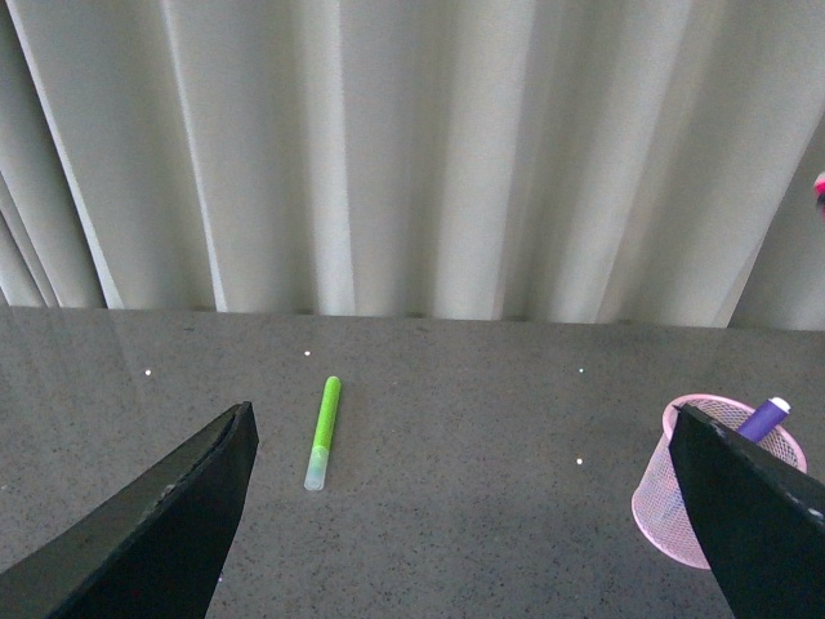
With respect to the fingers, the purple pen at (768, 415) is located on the right.
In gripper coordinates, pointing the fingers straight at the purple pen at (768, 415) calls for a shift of 21.9 cm to the right and 14.8 cm down.
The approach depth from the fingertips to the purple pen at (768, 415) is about 17.2 cm.
